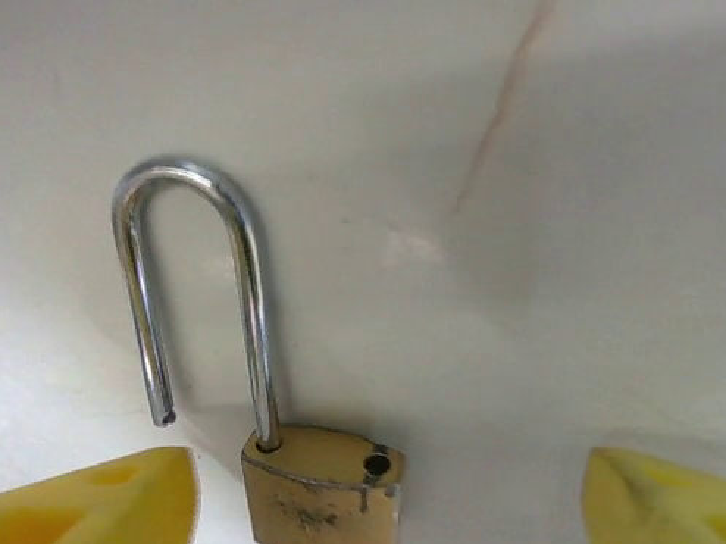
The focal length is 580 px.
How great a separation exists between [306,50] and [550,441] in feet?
0.250

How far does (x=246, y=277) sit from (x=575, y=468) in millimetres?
68

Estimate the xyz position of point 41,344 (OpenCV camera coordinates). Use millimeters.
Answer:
(-64, 15, 117)

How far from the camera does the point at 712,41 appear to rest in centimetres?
6.3

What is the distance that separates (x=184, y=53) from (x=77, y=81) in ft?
0.060

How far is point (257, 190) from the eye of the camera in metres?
0.087

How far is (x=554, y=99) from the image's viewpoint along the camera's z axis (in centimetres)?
7.0

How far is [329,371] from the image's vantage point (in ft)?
0.340

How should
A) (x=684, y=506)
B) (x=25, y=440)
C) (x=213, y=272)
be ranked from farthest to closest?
(x=25, y=440)
(x=213, y=272)
(x=684, y=506)

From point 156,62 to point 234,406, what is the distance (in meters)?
0.065

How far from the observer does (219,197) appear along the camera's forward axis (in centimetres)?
8.7

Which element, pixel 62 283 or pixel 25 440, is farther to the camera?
pixel 25 440

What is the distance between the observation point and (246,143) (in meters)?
0.083

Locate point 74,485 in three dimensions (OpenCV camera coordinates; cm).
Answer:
(-3.9, 2.9, 7.8)

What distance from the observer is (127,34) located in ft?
0.256

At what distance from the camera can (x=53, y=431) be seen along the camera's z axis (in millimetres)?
132

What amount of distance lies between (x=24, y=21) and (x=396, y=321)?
0.226 ft

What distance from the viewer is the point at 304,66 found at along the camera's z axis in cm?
7.5

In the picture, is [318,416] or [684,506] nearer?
[684,506]

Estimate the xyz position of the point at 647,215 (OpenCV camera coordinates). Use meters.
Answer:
(0.038, -0.008, 0.076)

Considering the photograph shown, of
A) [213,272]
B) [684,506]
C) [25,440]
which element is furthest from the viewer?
[25,440]

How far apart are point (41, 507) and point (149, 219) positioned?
44 millimetres

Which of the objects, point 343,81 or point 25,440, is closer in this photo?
point 343,81
